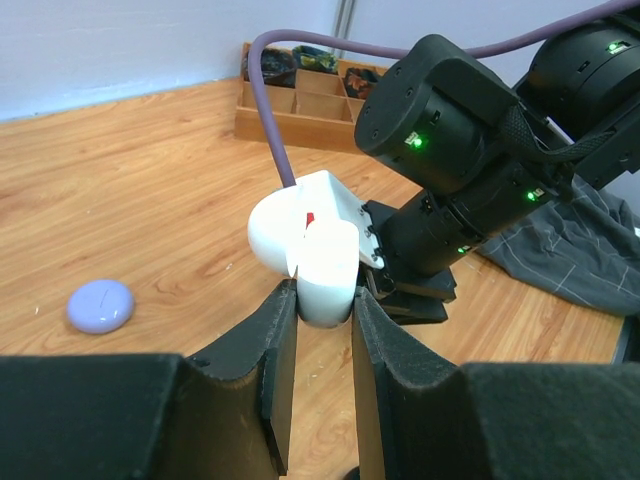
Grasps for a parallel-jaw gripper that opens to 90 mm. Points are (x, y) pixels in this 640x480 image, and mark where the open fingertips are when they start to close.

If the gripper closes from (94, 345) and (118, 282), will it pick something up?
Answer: Yes

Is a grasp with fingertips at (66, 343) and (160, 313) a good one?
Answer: No

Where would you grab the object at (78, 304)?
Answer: [[55, 326], [147, 297]]

